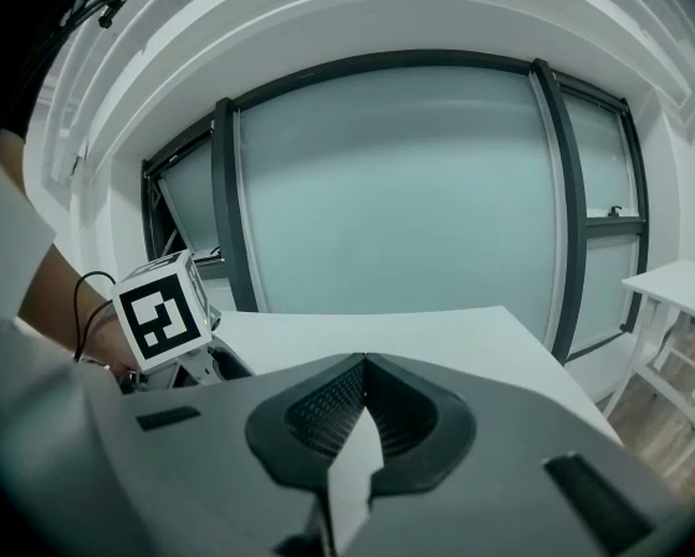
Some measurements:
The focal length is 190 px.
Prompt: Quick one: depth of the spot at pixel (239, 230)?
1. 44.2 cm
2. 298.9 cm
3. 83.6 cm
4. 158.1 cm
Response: 3

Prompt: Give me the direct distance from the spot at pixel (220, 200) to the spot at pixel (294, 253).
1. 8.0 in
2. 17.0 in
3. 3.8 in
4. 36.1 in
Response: 2

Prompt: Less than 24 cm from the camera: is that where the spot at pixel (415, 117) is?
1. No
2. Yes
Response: 1

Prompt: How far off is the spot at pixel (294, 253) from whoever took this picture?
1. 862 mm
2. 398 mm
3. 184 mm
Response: 1

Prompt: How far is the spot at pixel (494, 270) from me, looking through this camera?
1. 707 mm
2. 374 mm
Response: 1

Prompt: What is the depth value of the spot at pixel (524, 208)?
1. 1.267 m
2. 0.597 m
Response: 2

